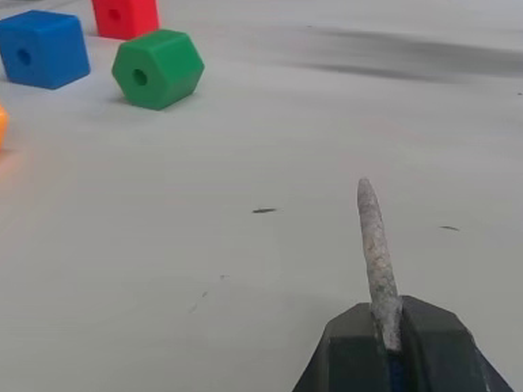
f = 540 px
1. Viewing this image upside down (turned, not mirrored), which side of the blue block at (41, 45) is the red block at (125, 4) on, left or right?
left
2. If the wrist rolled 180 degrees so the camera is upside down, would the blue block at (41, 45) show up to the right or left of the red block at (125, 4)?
right
